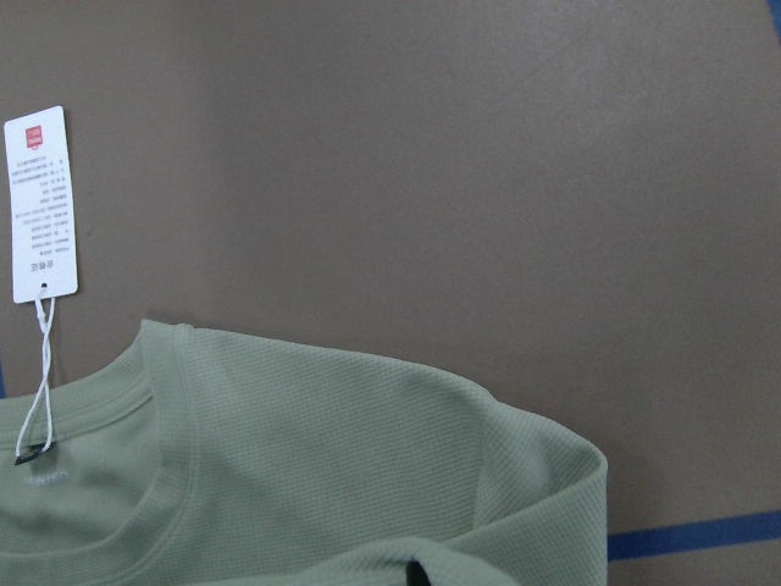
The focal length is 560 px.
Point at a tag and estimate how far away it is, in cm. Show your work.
Pixel: (37, 145)
Edge pixels: (35, 112), (46, 296)
Size in pixels = sqrt((46 - 35)**2 + (296 - 112)**2) = 184 px
True size ~ 10.0 cm
Depth = focal length * true size / size in pixels = 560 * 10.0 / 184 = 30.4 cm
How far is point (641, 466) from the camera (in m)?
0.22
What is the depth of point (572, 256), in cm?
23.0
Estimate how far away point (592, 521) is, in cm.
20.6
